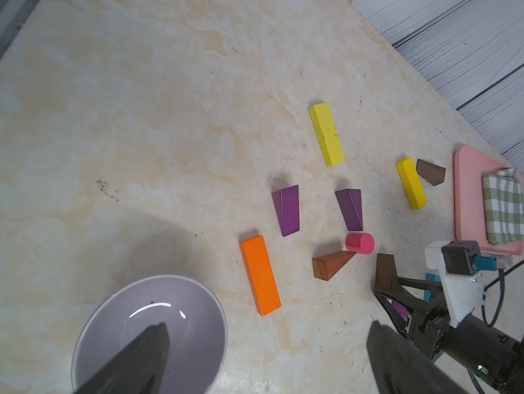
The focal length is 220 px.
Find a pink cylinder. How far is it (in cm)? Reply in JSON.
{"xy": [359, 242], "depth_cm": 33.1}
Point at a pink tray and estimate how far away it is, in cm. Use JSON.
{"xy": [473, 164], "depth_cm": 53.4}
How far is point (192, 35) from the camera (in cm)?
28.3
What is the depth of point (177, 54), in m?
0.273
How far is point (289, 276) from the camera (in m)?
0.310
